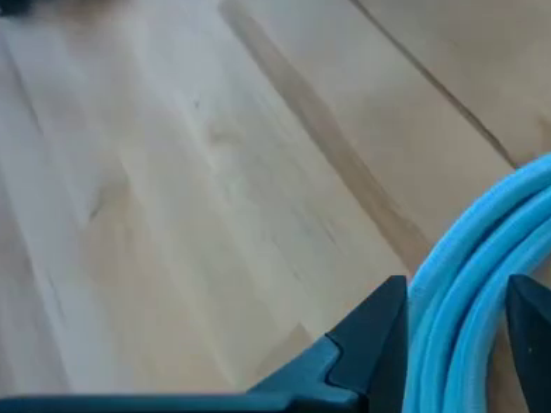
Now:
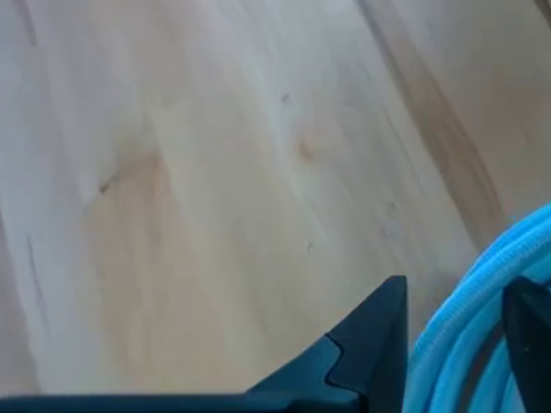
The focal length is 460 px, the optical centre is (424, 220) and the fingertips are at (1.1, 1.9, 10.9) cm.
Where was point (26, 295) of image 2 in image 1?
[51, 312]
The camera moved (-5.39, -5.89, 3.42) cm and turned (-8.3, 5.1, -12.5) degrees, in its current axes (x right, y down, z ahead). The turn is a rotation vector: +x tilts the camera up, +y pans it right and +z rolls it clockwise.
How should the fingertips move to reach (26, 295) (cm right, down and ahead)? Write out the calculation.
Match in image 1: (51, 312)
Lens distortion: small
With the camera's turn undone = (51, 312) rotated by (8.3, -5.1, 12.5) degrees = (-24, 156)
Disparity in y = 156 − 295 = -139 px
Pixels from centre = 156 − 220 = -64 px
Depth = (focal length × move down − pixels from centre × move ahead) ÷ disparity = (460 × (-5.89) − (-64) × 3.42) ÷ (-139) = (-2709.4 − (-218.88)) ÷ (-139) = -2490.52 ÷ (-139) = 17.9 cm
Right of the camera ≈ -15.8 cm
Down from the camera ≈ 3.0 cm
Offset = (right, down, depth) − fingertips = (-15.8, 3.0, 17.9) − (1.1, 1.9, 10.9) = (-16.9, 1.1, 7.0) cm
If I closed now, would that point be between the fingertips? no
